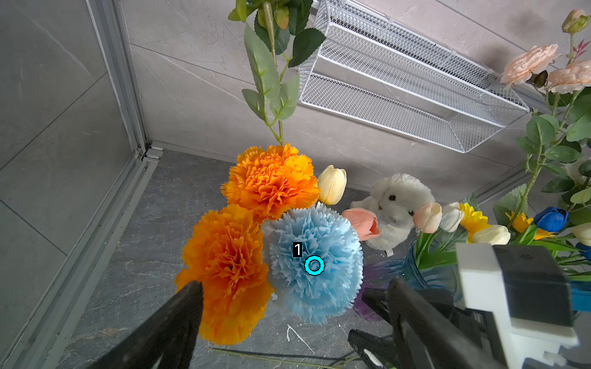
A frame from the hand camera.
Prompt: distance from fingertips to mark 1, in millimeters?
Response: 37

